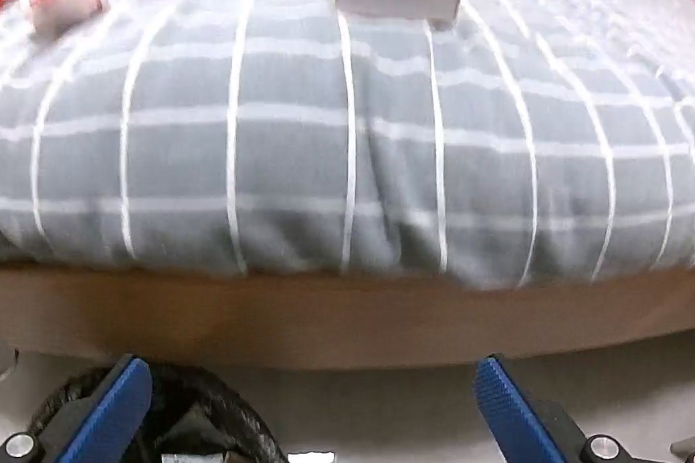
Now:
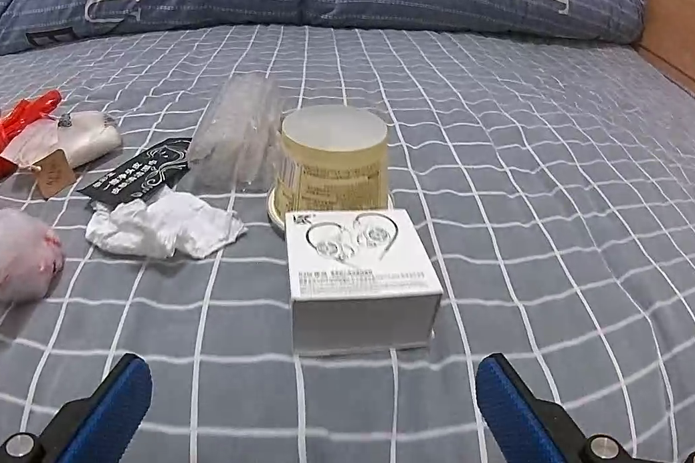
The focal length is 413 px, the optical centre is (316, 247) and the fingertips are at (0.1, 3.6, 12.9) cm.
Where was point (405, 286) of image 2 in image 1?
out of view
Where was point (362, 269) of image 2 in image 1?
out of view
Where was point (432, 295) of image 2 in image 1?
out of view
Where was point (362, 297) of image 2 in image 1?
out of view
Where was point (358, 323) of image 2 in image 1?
out of view
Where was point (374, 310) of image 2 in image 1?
out of view
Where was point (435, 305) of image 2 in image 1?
out of view
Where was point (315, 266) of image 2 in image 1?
out of view
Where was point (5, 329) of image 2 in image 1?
[44, 46]
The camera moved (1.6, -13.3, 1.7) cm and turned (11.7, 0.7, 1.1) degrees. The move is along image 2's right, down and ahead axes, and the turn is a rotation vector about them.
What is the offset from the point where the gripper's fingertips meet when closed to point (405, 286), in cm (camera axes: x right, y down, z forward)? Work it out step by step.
Match in image 1: out of view, so can't triangulate
Depth by eye ≈ 18.4 cm
Right of the camera = (x - centre x) × depth / focal length = (405 - 316) × 18.4 / 413 = 4.0 cm
Down from the camera = (y - centre y) × depth / focal length = (286 - 247) × 18.4 / 413 = 1.7 cm
Offset = (right, down, depth) - fingertips = (4.0, 1.7, 18.4) - (0.1, 3.6, 12.9) = (3.9, -1.9, 5.5) cm
Is that point where the fingertips would close? no
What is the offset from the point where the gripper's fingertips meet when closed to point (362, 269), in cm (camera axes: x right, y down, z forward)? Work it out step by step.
Match in image 1: out of view, so can't triangulate
Depth by eye ≈ 19.2 cm
Right of the camera = (x - centre x) × depth / focal length = (362 - 316) × 19.2 / 413 = 2.1 cm
Down from the camera = (y - centre y) × depth / focal length = (269 - 247) × 19.2 / 413 = 1.0 cm
Offset = (right, down, depth) - fingertips = (2.1, 1.0, 19.2) - (0.1, 3.6, 12.9) = (2.0, -2.6, 6.3) cm
Is that point where the fingertips would close? no
